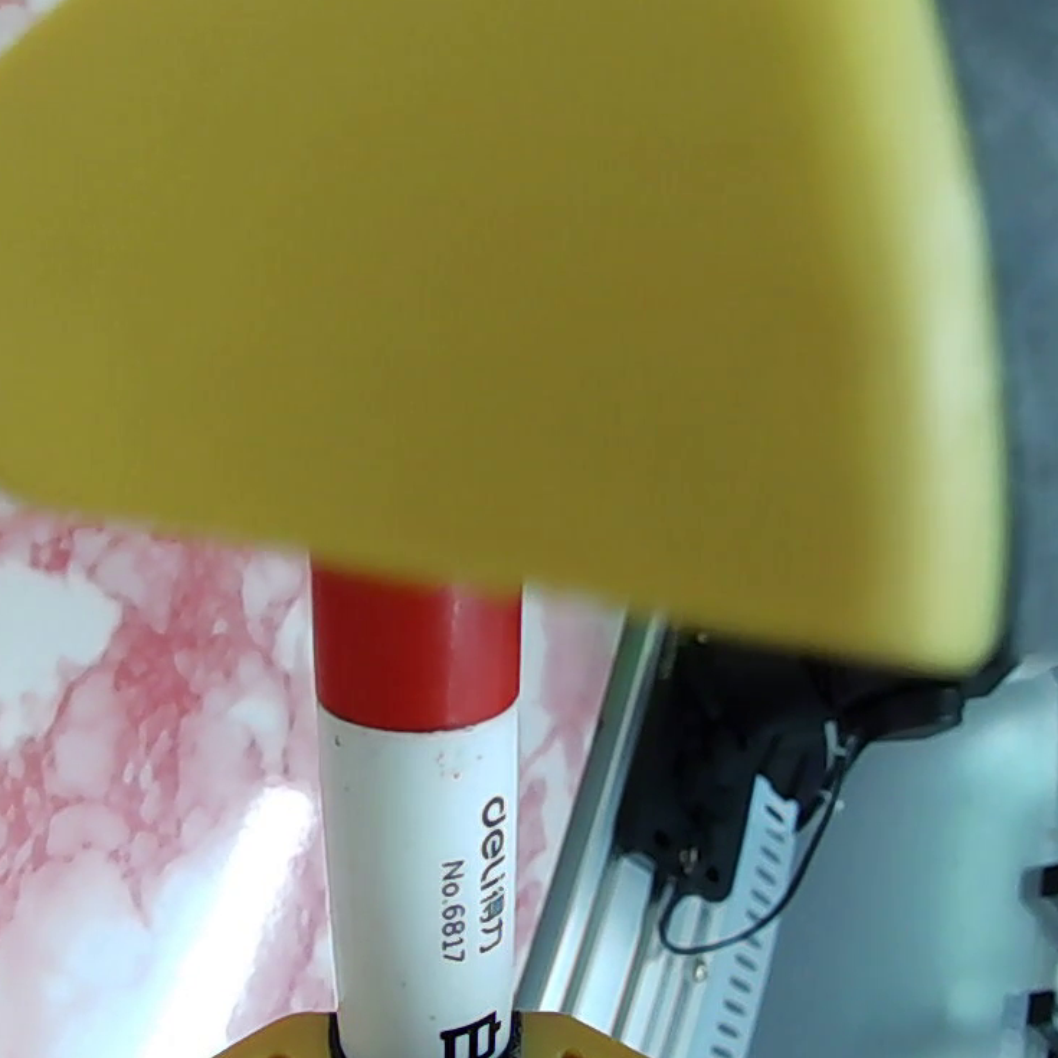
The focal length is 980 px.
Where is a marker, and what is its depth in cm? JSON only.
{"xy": [422, 847], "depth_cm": 7.0}
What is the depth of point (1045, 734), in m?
0.71
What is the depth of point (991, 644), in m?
0.03
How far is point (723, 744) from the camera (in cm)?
39.8
